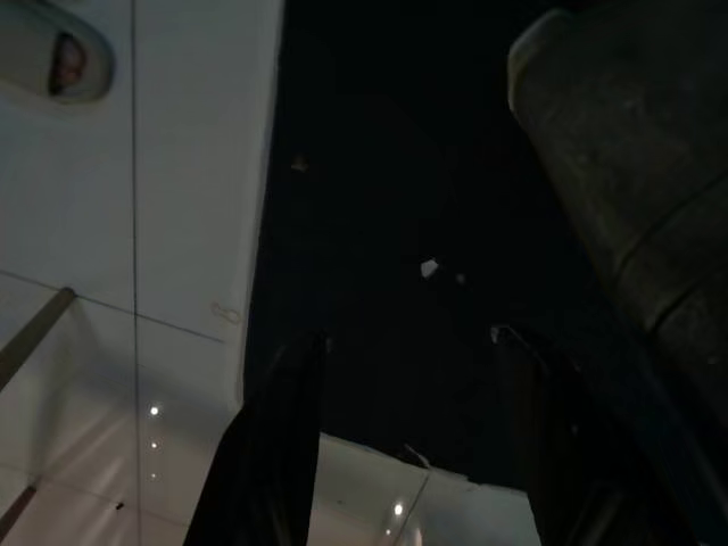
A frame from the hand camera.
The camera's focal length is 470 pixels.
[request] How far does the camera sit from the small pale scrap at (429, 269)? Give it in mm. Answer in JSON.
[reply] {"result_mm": 549}
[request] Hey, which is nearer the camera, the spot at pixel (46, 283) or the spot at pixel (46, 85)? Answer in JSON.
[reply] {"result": "spot at pixel (46, 85)"}
